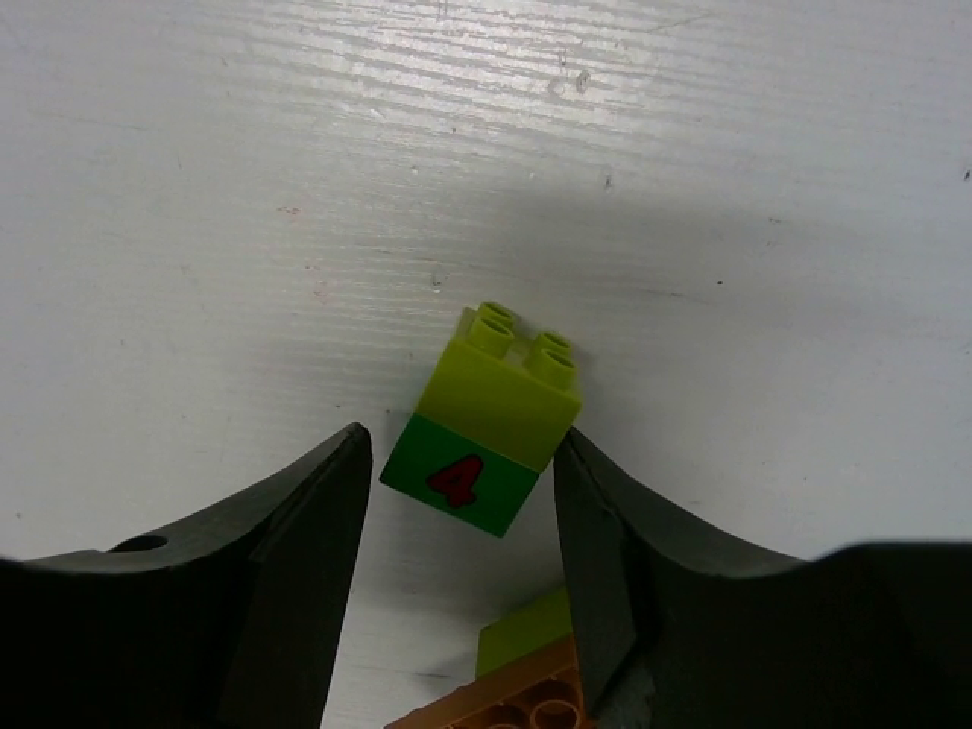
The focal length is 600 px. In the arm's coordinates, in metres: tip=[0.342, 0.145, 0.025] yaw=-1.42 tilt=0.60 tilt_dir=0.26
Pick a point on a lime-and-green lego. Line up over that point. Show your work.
Lime-and-green lego: at (497, 409)
Going straight down, the gripper lands at: (461, 439)
Offset right in the image ≈ 0.010 m
Offset up in the image ≈ 0.017 m
Image right, in the arm's axes = (cos(yaw), sin(yaw)) = (cos(-1.42), sin(-1.42)) = (0.150, -0.989)
Image up, in the arm's axes = (-sin(yaw), cos(yaw)) = (0.989, 0.150)
Move = offset right × image right + offset up × image up = 0.010 × (0.150, -0.989) + 0.017 × (0.989, 0.150) = (0.018, -0.007) m
New position = tip + move = (0.342, 0.145) + (0.018, -0.007) = (0.360, 0.138) m
Length of the move = √(0.018² + (-0.007)²) = 0.019 m
Lined up before the move (within 0.02 m)? 0.019 < 0.02, so yes
